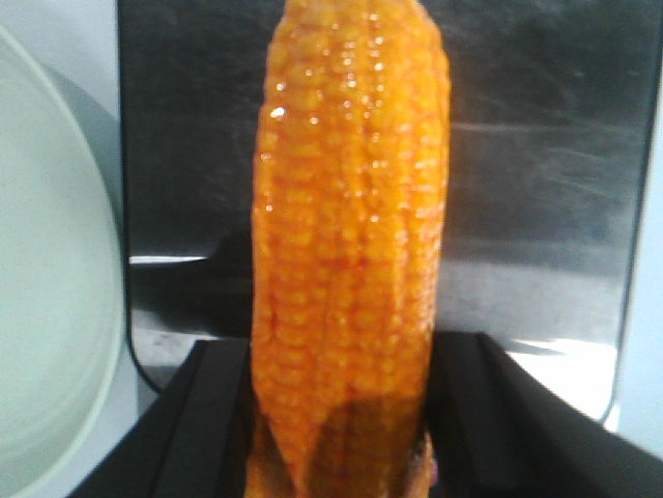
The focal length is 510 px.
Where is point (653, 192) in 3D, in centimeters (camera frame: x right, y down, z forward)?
(10.1, -1.4, 16.0)

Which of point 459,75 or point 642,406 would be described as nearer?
point 459,75

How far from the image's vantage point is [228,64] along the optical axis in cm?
13.6

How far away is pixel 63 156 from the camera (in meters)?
0.18

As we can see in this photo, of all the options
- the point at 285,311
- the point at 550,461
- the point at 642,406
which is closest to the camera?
the point at 550,461

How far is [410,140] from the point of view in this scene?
0.315 ft

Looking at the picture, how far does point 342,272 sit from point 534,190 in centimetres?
6.1

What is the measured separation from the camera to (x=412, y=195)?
0.10m

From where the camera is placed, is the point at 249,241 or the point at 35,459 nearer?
the point at 249,241

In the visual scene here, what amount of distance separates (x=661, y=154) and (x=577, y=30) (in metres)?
0.06

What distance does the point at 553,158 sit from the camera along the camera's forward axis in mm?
126

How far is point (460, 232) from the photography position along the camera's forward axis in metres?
0.13

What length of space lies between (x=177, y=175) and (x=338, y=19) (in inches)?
2.75

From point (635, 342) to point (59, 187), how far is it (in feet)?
0.67

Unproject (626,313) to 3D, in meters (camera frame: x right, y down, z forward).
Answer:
(0.076, 0.019, 0.131)

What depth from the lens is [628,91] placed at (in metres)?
0.12

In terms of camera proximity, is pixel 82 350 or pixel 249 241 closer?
pixel 249 241

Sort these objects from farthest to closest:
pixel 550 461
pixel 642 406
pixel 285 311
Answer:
1. pixel 642 406
2. pixel 285 311
3. pixel 550 461

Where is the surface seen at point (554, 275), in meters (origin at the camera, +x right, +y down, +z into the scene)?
(0.058, 0.010, 0.131)

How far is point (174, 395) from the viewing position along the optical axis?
0.312 ft

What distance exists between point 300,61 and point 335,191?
0.98 inches

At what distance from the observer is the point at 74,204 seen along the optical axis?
0.606 ft

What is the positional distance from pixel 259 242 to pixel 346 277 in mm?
19
